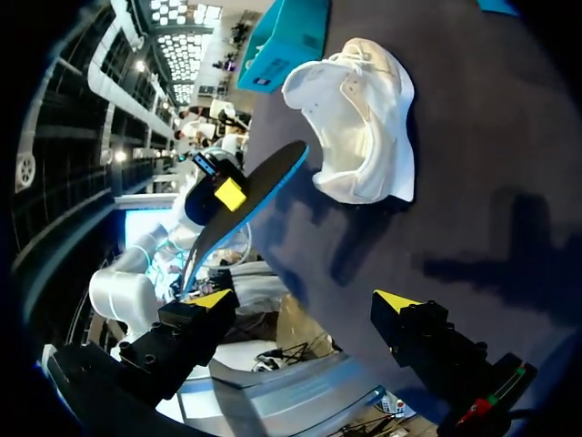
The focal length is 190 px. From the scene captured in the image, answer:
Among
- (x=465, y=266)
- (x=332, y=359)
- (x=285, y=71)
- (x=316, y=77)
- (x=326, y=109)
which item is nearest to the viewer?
(x=465, y=266)

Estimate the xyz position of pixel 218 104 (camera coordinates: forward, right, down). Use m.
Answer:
(2.177, -1.234, -1.730)

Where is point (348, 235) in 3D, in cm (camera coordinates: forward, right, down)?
(32.2, 7.7, 2.0)

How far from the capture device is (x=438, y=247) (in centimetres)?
18.7

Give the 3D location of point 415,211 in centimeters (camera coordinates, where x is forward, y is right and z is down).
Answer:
(21.6, 14.2, -1.6)

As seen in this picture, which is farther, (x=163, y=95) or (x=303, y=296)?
(x=163, y=95)

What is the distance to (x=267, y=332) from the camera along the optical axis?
2.698 metres

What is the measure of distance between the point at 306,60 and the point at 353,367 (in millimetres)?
971

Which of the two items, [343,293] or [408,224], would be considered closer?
[408,224]

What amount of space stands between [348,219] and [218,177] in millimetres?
218

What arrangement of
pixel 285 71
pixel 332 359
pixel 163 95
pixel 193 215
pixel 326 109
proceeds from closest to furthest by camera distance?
pixel 326 109, pixel 193 215, pixel 285 71, pixel 332 359, pixel 163 95

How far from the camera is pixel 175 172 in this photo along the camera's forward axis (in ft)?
16.655

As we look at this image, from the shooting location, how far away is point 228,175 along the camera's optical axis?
0.857ft

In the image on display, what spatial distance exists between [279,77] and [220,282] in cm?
144.4

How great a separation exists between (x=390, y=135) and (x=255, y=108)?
0.822 metres

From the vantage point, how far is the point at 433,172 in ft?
0.619

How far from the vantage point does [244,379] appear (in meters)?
0.458

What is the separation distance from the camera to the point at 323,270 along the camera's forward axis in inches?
15.21

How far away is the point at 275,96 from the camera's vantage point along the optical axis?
585 mm

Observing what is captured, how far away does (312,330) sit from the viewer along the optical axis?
1.843 m

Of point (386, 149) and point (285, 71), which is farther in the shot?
point (285, 71)

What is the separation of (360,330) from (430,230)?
0.213m

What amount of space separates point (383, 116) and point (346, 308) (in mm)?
316
